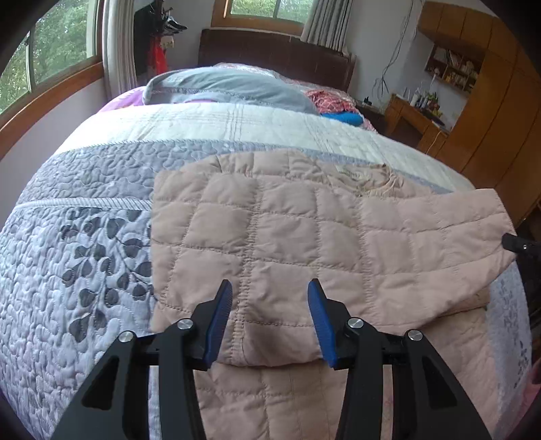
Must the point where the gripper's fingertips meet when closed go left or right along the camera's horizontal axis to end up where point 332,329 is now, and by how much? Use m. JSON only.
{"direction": "right", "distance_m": 0.026}

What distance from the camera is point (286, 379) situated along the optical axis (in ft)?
0.404

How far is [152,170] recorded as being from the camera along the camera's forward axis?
0.813 ft

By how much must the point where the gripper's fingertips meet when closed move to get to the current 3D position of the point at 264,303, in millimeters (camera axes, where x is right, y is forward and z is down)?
(-5, 18, 19)

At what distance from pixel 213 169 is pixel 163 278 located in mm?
140

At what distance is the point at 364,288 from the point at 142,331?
20.0cm

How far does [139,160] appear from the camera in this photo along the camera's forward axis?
0.256m

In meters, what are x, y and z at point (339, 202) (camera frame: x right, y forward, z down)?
(0.074, 0.214, -0.030)

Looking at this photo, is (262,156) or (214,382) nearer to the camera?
(214,382)

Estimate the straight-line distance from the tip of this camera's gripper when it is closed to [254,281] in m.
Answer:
0.028

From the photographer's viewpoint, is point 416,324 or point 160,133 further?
point 160,133

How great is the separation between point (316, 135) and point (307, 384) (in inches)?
16.65

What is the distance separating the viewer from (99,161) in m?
0.241

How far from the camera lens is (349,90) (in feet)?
6.479

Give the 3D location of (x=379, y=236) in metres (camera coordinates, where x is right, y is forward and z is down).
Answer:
(0.113, 0.195, 0.006)

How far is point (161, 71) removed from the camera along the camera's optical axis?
1225 millimetres

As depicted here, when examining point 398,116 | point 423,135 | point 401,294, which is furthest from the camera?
point 398,116

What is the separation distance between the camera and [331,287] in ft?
0.538

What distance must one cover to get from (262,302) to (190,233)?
0.268 feet

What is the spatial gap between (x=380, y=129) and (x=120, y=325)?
289.4cm

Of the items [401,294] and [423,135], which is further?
[423,135]

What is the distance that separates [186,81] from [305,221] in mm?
753

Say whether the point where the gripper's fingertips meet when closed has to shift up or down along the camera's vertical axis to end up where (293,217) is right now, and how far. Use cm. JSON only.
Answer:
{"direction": "up", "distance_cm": 4.7}

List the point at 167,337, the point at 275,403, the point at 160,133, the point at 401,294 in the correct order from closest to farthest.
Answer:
the point at 167,337, the point at 275,403, the point at 401,294, the point at 160,133

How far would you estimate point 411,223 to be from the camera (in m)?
0.213

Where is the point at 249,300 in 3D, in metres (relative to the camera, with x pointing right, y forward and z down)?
(-0.016, 0.148, 0.051)

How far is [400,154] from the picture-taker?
0.455 meters
